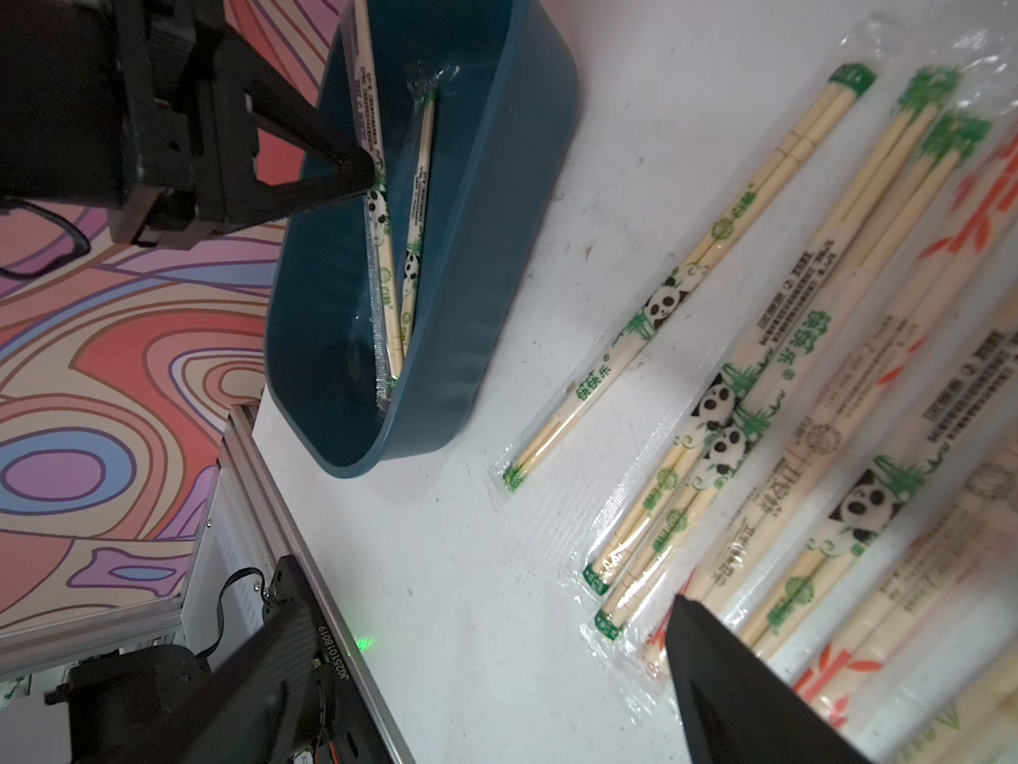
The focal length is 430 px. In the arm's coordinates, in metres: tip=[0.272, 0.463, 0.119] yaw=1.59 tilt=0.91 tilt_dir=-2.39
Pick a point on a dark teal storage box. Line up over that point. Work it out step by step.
Dark teal storage box: at (509, 102)
Spot straight below the gripper: (664, 553)
Offset right in the picture ≈ -0.034 m
Offset up in the picture ≈ 0.170 m
Picture right, in the arm's axes = (cos(yaw), sin(yaw)) = (cos(1.59), sin(1.59)) = (-0.019, 1.000)
Picture up, in the arm's axes = (-sin(yaw), cos(yaw)) = (-1.000, -0.019)
Move = offset right × picture right + offset up × picture up = -0.034 × (-0.019, 1.000) + 0.170 × (-1.000, -0.019) = (-0.169, -0.037) m
New position = tip + move = (0.272, 0.463) + (-0.169, -0.037) = (0.103, 0.426) m
Distance to move = √((-0.169)² + (-0.037)²) = 0.173 m
Lined up before moving (within 0.02 m)? 0.173 ≥ 0.02, so no
